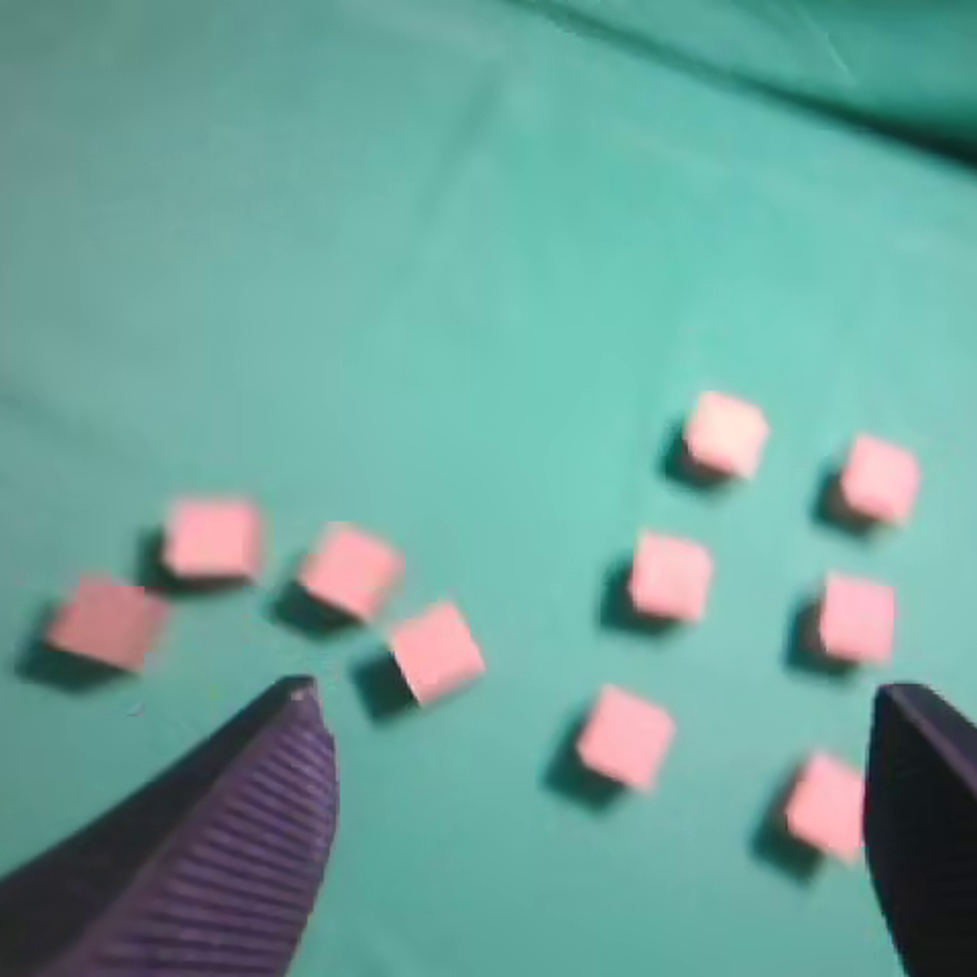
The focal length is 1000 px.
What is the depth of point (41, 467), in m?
0.455
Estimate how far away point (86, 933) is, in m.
0.068
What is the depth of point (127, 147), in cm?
53.7
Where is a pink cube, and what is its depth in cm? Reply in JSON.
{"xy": [625, 741], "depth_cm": 40.7}
